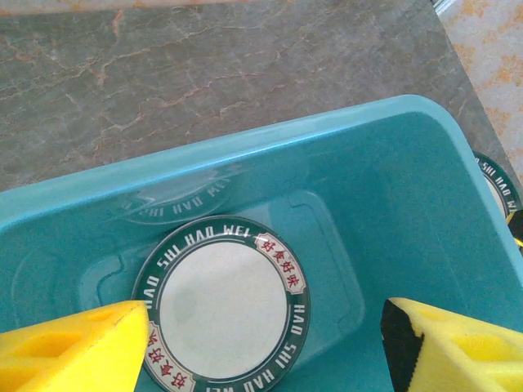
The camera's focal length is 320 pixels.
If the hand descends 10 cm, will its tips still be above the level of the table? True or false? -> true
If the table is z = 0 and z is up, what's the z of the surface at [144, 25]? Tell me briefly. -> It's 0.0 cm up.
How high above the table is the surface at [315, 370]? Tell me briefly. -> It's 2.8 cm up.
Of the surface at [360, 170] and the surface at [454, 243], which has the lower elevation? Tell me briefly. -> It's the surface at [360, 170].
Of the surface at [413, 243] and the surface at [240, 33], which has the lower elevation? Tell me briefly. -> The surface at [240, 33] is lower.
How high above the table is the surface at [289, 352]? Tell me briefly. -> It's 2.1 cm up.
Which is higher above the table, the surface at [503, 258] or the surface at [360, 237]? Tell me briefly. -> The surface at [503, 258] is higher.
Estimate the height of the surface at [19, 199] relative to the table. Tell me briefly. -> Its height is 18.1 cm.
